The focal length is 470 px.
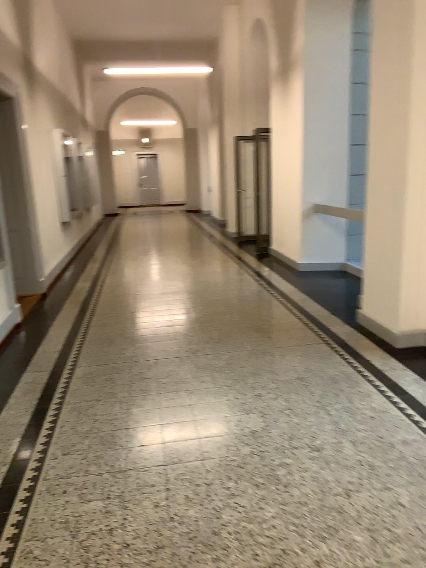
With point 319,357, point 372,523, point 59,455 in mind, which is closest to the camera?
point 372,523

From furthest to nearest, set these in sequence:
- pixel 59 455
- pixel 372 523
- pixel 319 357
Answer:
pixel 319 357 > pixel 59 455 > pixel 372 523

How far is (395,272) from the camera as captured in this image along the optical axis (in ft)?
12.5

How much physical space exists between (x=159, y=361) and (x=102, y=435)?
107 centimetres

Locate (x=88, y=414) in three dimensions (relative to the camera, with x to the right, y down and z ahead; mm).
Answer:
(-772, 819, 2924)

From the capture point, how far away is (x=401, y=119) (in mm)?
3619

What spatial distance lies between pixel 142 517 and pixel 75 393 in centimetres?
136

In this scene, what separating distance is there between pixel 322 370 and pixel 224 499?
1.53 meters

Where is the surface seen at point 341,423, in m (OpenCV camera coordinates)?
(0.73, 0.81, 2.72)

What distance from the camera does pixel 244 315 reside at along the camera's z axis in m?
4.81

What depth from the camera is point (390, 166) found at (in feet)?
12.4

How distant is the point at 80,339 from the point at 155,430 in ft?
5.87

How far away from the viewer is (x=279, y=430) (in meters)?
2.67

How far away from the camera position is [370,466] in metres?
2.34

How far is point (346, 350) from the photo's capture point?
12.5 feet

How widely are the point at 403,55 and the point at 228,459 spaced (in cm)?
309

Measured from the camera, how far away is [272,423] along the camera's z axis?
9.01ft

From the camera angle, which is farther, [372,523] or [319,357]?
[319,357]

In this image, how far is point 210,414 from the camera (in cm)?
288

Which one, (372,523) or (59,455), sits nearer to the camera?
(372,523)

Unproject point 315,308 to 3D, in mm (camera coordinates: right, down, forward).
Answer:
(1054, 272, 4934)

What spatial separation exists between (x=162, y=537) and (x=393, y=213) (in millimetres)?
2972
